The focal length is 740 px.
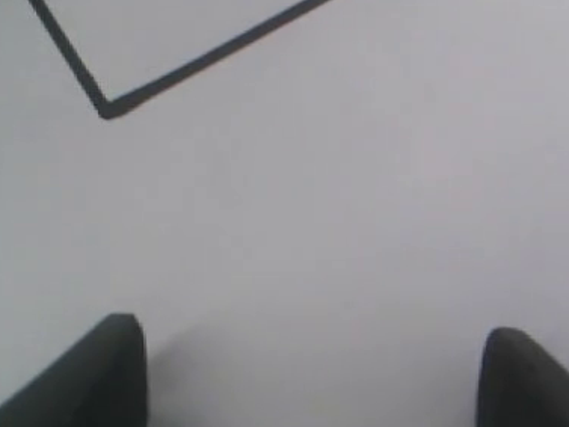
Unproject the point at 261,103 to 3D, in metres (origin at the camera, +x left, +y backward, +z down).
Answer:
(0.005, -0.156, -0.023)

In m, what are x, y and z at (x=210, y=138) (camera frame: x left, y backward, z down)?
(0.015, -0.154, -0.016)

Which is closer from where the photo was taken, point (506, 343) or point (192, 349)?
point (506, 343)

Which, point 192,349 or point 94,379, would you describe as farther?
point 192,349

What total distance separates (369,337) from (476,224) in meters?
0.032

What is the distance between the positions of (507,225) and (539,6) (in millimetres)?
51

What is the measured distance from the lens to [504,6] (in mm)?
161

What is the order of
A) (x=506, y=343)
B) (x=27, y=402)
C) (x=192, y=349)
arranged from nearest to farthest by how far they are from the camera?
(x=27, y=402) → (x=506, y=343) → (x=192, y=349)

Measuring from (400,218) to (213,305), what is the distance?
0.135 ft

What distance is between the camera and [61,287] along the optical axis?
14.6cm

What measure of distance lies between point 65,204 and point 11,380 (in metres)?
0.035

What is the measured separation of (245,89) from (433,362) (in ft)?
0.222

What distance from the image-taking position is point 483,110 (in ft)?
0.508

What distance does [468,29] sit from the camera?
0.525ft

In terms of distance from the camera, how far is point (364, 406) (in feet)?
0.456

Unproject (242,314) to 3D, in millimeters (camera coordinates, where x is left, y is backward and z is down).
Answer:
(8, -144, 20)

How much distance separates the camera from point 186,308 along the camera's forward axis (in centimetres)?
14.5

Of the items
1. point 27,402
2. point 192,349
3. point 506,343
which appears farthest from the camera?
point 192,349

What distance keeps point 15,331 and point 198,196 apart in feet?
0.139

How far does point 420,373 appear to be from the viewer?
141 mm

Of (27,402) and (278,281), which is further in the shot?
(278,281)

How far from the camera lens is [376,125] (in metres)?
0.154

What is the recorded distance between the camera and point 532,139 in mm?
153
